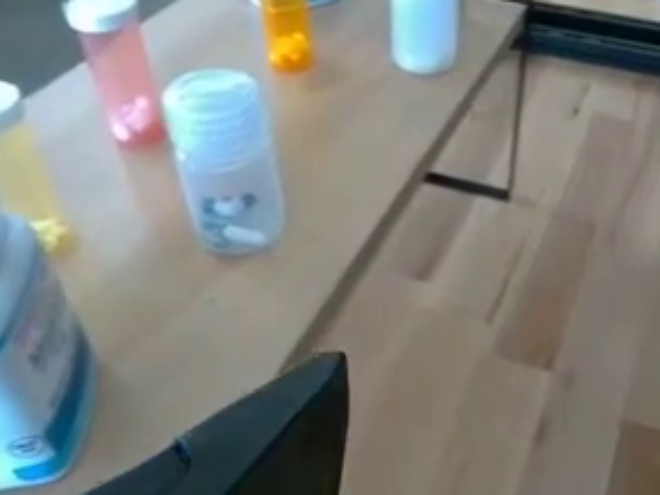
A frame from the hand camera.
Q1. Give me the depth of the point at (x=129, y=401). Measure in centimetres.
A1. Approximately 24.1 cm.

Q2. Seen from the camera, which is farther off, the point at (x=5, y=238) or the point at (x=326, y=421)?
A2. The point at (x=5, y=238) lies farther out.

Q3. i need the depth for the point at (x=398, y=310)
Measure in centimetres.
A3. About 46.1 cm from the camera.

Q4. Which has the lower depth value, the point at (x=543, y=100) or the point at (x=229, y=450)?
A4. It looks like the point at (x=229, y=450) is nearer.

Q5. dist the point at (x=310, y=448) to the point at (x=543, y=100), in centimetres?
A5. Roughly 60.1 cm.

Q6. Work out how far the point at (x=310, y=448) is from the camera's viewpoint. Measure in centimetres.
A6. It's 8.7 cm away.

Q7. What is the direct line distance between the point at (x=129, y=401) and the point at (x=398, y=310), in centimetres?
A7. approx 24.4 cm

